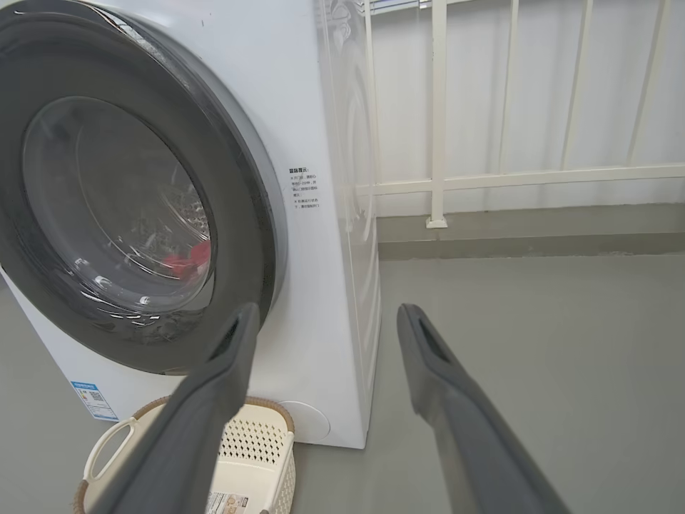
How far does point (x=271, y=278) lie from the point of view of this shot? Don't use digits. forty-one centimetres
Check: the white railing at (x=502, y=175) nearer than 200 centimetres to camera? yes
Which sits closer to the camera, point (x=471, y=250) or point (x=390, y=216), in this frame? point (x=471, y=250)
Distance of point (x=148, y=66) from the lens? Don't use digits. thirty-three centimetres
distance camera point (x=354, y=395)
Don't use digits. fifty-four centimetres
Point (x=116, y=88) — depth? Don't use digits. thirty-six centimetres
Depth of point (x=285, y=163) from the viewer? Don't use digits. thirty-nine centimetres
